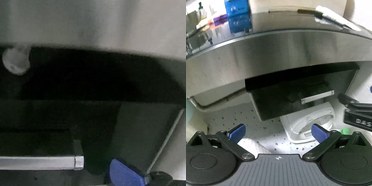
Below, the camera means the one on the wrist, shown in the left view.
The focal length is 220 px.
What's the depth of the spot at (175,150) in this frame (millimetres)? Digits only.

350

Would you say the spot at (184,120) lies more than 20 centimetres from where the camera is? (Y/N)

Y

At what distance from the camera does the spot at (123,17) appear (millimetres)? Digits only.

160

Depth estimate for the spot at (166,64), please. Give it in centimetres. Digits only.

35.4

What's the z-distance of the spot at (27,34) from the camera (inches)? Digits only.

5.9

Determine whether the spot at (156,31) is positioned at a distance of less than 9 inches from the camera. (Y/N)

Y

